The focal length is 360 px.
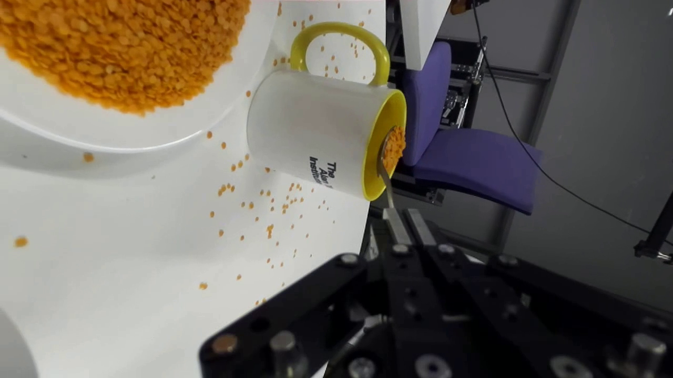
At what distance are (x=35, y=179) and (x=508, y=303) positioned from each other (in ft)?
0.59

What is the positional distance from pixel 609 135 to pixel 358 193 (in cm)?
286.3

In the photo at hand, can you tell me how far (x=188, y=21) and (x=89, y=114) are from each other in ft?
0.21

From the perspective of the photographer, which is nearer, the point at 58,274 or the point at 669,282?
the point at 58,274

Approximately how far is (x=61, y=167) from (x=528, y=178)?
155.7cm

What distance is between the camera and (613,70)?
2367mm

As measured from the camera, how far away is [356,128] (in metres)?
0.23

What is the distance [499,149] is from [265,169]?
58.36 inches

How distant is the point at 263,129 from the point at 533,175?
147.9 centimetres

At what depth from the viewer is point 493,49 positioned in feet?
8.73

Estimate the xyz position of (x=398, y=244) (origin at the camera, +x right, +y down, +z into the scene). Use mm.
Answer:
(24, 20, 126)

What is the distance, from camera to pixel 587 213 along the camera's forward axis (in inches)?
91.32

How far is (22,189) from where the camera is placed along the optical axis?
0.15 metres

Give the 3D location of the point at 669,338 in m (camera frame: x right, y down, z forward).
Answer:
(0.079, 0.035, 0.085)

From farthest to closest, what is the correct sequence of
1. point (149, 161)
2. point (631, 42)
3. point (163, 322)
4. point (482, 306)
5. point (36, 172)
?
point (631, 42) → point (163, 322) → point (149, 161) → point (36, 172) → point (482, 306)

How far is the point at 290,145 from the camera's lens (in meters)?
0.25

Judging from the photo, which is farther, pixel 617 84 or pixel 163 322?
pixel 617 84

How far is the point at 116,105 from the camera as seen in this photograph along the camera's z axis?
0.16 metres

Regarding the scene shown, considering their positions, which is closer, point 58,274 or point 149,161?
point 58,274

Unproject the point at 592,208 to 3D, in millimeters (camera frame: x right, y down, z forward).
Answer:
(1680, 127, 2316)

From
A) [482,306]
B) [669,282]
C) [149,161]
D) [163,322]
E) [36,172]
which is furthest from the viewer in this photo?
[669,282]

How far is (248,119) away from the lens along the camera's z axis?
260 millimetres

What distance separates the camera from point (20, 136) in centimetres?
14.0
